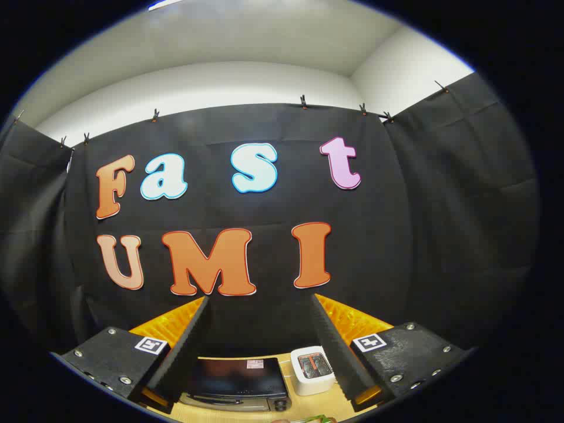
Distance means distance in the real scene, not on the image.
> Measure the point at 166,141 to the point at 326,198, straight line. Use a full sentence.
The Euclidean distance from the point at 166,141 to the point at 326,198 measures 763 mm.
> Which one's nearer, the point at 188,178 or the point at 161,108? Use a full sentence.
Between the point at 188,178 and the point at 161,108, the one closer to the camera is the point at 188,178.
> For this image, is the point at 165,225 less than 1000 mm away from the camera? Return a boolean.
True
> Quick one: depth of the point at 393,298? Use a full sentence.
The camera is separated from the point at 393,298 by 721 mm.
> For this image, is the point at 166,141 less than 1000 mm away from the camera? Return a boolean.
True
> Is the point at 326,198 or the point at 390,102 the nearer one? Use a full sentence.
Of the point at 326,198 and the point at 390,102, the lower depth value goes to the point at 326,198.
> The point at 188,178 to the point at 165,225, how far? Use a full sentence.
The distance separating the point at 188,178 and the point at 165,225 is roughly 228 mm.
